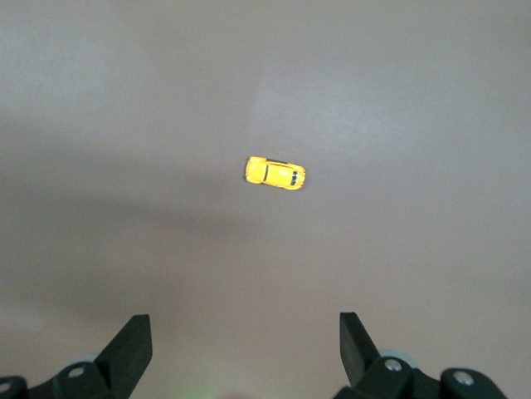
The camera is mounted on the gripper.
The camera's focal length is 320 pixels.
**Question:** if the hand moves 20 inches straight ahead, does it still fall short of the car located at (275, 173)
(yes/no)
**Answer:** no

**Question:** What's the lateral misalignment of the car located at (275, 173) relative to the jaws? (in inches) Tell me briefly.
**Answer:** Something like 1.1 inches right.

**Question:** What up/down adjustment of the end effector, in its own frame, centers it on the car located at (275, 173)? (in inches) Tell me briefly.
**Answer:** 2.4 inches up in the tool frame.

